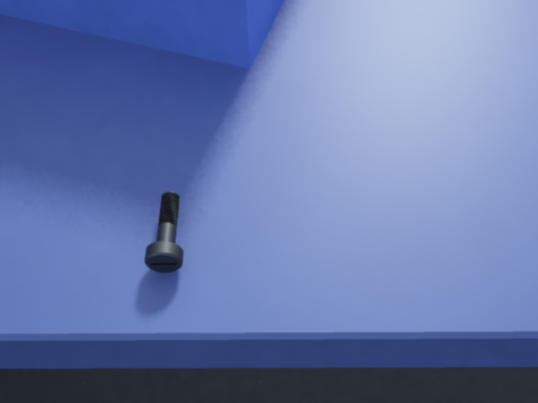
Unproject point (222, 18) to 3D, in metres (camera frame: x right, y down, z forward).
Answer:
(-0.022, -0.086, 0.347)

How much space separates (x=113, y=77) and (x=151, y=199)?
80mm

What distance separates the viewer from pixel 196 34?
1.183 ft

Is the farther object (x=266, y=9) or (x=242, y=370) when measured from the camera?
(x=242, y=370)

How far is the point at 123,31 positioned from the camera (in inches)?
14.81

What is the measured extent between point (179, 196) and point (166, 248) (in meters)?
0.031

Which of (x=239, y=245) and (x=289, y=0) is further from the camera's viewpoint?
(x=289, y=0)

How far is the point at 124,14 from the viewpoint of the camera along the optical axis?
36.6cm

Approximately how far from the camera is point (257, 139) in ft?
1.113

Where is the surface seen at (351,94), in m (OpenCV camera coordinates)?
(0.040, -0.052, 0.355)

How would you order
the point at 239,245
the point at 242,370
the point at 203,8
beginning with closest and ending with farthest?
the point at 239,245 → the point at 203,8 → the point at 242,370

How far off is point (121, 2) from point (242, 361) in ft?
0.607

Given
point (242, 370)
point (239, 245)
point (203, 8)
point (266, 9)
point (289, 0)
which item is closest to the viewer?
point (239, 245)

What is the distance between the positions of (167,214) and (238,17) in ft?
0.341

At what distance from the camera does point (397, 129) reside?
1.118 ft

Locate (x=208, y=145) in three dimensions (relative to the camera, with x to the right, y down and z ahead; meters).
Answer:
(-0.028, -0.026, 0.338)

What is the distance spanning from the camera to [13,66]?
37.2 cm

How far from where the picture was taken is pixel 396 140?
0.337 metres

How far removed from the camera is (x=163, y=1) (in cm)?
35.1

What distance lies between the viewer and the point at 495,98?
13.82 inches

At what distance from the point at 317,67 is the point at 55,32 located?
14.0cm

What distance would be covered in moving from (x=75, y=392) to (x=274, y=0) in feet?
2.986

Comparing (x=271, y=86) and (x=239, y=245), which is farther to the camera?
(x=271, y=86)
